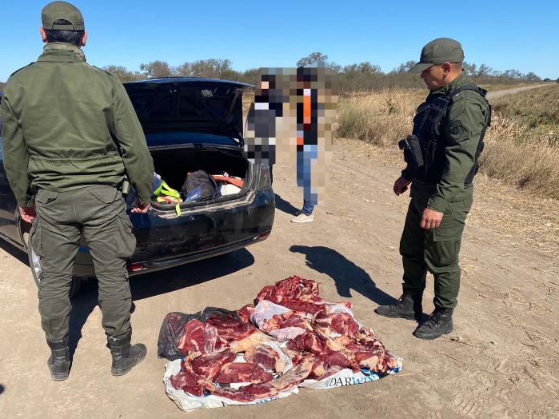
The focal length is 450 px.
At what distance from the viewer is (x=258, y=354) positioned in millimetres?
2987

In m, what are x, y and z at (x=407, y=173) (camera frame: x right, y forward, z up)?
(1.02, 3.63, 0.29)

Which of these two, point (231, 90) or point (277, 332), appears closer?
point (277, 332)

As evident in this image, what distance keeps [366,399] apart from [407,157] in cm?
173

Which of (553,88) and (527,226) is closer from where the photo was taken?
(527,226)

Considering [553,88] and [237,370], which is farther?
[553,88]

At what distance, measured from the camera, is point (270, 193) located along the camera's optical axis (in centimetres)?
422

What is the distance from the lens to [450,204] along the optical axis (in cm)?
308

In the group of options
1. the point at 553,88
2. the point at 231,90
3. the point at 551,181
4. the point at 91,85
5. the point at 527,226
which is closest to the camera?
the point at 91,85

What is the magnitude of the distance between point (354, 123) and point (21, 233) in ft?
33.6

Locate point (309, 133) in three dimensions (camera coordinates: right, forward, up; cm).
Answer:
(36, 557, 93)

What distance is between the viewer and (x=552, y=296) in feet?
13.4

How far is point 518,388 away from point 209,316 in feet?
6.99

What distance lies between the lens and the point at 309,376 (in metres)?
2.90

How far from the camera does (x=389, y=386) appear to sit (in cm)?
288

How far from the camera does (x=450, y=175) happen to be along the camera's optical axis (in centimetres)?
297

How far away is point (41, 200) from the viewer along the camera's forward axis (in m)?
2.70

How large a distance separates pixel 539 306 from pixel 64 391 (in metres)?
3.74

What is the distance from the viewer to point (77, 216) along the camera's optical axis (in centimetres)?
272

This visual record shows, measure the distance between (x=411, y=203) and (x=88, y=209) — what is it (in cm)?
233

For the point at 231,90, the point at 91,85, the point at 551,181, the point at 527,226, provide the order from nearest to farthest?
1. the point at 91,85
2. the point at 231,90
3. the point at 527,226
4. the point at 551,181

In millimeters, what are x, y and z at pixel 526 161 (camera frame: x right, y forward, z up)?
(4285, 7898, 839)

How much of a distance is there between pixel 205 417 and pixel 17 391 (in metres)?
1.23
